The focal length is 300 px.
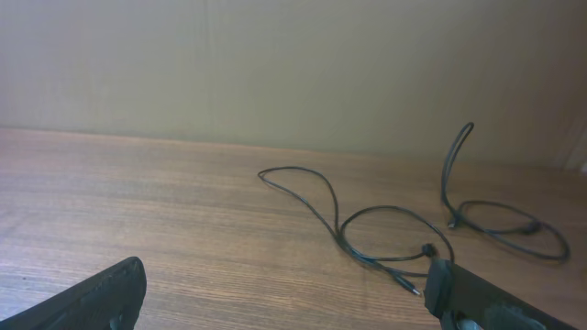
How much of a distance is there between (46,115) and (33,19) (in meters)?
0.203

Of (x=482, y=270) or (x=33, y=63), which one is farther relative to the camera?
(x=33, y=63)

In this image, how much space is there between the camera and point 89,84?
24.61 inches

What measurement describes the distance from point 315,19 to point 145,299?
19.48 inches

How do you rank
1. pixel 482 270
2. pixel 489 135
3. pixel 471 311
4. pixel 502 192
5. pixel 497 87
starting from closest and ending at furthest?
pixel 471 311 → pixel 482 270 → pixel 502 192 → pixel 497 87 → pixel 489 135

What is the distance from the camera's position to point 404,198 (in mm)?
473

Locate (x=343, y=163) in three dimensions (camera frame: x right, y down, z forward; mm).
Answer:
(102, -1, 577)

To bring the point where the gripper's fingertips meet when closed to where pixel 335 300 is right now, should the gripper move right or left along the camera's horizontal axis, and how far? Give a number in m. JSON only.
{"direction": "right", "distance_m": 0.045}

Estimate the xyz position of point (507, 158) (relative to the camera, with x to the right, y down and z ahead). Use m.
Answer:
(0.447, -0.013, 0.607)

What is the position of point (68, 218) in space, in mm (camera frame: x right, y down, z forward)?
(-300, 73, 397)

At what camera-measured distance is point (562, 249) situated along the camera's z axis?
37.7cm

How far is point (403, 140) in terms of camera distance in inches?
24.15

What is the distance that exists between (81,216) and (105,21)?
38.7 centimetres

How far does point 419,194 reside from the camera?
486 millimetres

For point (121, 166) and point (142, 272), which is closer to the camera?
point (142, 272)

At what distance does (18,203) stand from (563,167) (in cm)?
96.8

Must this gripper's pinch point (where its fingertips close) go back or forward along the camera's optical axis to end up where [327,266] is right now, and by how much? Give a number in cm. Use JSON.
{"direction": "forward", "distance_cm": 24.4}

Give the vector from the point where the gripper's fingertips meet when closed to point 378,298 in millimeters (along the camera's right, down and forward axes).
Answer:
(90, 103, 208)

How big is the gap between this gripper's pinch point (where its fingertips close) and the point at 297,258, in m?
0.264

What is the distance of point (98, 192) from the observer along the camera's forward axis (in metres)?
0.457

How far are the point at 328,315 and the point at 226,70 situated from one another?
1.565ft

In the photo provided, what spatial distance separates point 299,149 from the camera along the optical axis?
635mm

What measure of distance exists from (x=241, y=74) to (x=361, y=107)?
0.810 feet

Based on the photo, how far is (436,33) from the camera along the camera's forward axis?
520mm

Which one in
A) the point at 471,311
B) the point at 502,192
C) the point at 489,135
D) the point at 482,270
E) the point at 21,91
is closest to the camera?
the point at 471,311

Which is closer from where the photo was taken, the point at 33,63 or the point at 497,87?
the point at 497,87

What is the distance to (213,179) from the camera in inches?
19.85
